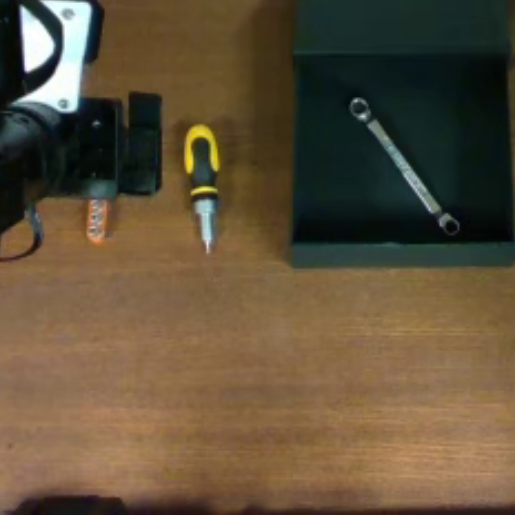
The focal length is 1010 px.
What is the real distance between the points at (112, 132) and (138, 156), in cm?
2.9
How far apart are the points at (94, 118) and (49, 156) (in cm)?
5.2
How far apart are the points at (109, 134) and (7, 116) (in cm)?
6.6
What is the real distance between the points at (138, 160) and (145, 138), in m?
0.015
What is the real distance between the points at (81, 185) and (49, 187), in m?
0.037
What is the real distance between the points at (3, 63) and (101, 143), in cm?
11.1
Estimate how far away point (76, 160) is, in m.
0.627
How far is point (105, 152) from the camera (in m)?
0.631
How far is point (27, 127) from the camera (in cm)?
57.5
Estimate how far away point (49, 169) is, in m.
0.585
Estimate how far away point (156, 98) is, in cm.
65.2
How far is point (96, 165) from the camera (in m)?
0.633
